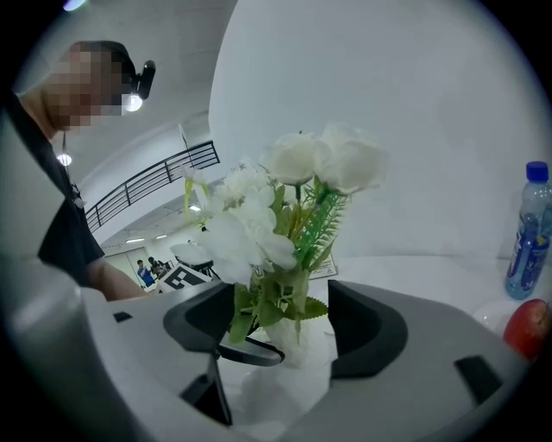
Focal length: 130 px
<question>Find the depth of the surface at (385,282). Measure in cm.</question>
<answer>25.3 centimetres</answer>
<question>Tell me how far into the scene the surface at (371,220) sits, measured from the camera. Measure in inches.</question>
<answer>14.8 inches</answer>
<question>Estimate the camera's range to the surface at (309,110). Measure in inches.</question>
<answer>15.3 inches</answer>
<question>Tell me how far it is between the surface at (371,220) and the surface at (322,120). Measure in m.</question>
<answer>0.376 metres</answer>
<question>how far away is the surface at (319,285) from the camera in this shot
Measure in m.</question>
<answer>0.377 metres</answer>
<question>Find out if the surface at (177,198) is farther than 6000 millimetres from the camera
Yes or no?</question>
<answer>No</answer>
